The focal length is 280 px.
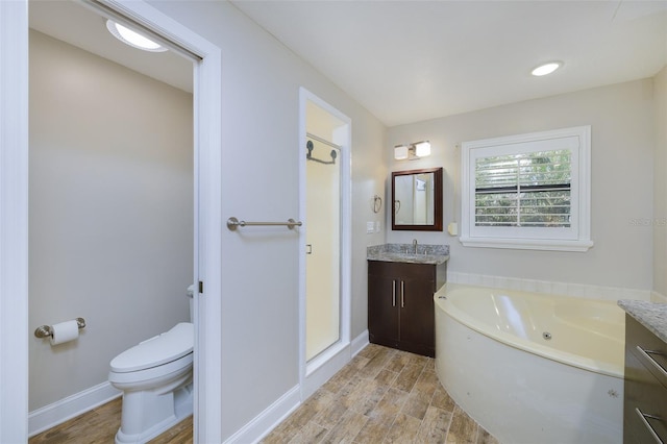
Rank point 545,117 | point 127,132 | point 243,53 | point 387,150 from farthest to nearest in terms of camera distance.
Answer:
point 387,150 > point 545,117 > point 127,132 > point 243,53

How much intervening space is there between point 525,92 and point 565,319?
1943 millimetres

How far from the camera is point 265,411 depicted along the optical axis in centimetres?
165

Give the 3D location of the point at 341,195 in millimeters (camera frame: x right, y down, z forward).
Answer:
(71, -242, 2537)

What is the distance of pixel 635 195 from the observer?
7.27 feet

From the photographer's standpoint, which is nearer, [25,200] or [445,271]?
[25,200]

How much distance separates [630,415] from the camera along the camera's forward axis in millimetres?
1211

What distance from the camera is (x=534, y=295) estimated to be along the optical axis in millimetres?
2451

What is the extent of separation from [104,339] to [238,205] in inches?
59.6

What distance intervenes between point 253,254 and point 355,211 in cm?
131

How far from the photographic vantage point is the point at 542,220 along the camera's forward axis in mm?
2537

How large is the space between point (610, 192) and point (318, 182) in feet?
7.95

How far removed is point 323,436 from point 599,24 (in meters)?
2.83

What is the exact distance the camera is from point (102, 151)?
195 cm

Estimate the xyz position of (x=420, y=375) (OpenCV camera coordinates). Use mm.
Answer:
(710, 1255, 2279)

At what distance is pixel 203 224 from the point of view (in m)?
1.35

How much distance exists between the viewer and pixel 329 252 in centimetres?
258

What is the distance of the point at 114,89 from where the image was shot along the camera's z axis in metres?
2.00

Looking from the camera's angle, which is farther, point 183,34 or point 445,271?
point 445,271

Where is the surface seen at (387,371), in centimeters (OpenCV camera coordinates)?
(45, 126, 235)

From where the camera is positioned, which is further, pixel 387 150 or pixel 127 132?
pixel 387 150

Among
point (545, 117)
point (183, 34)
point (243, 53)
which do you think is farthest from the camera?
point (545, 117)

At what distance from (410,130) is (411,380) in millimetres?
2527
